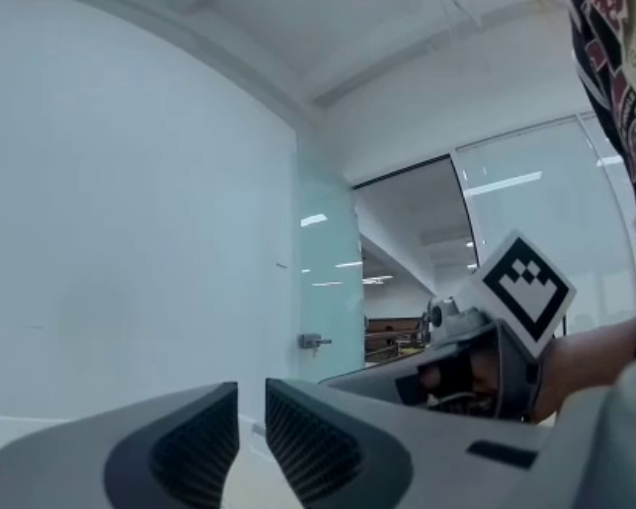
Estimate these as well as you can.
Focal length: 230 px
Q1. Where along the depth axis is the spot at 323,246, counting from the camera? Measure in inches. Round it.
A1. 64 inches

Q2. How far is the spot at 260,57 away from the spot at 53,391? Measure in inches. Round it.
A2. 106 inches

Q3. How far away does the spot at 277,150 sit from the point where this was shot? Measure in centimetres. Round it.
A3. 146 centimetres

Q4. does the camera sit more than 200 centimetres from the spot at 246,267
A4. No

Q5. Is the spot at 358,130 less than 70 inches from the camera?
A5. No

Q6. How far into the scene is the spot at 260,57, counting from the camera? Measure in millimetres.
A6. 1773 millimetres

